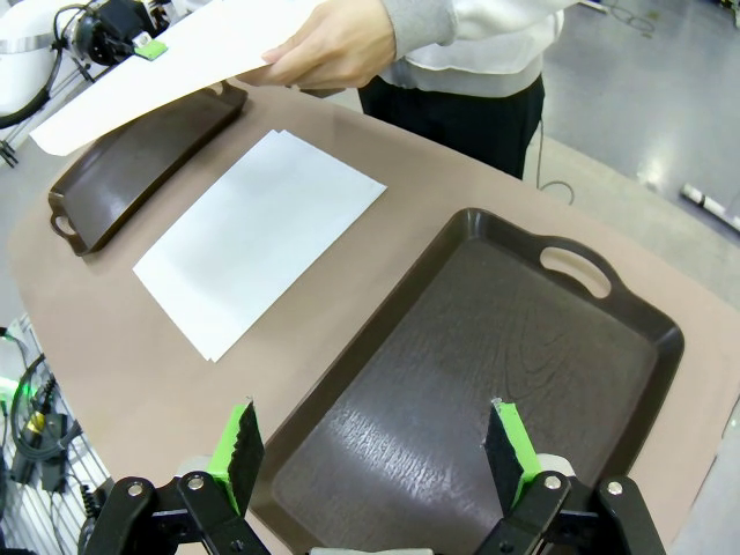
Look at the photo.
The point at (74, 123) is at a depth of 29.6 cm.
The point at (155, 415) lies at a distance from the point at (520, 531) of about 46.2 cm.
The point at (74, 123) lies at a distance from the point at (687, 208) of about 202.5 cm.
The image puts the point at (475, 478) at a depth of 34.2 cm.
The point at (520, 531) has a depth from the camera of 7.6 cm.
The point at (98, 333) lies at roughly 49.5 cm from the camera.
